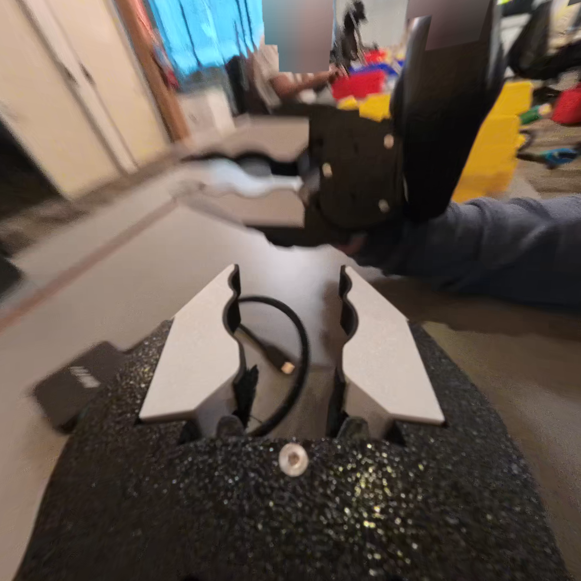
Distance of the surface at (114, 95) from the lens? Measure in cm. 357.2 cm
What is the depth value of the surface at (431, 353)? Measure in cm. 7.8 cm
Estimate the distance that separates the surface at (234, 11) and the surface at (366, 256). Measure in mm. 5801 mm
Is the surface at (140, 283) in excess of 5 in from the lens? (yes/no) Yes
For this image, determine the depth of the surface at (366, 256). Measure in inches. 8.1 in
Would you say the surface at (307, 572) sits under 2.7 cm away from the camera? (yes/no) No
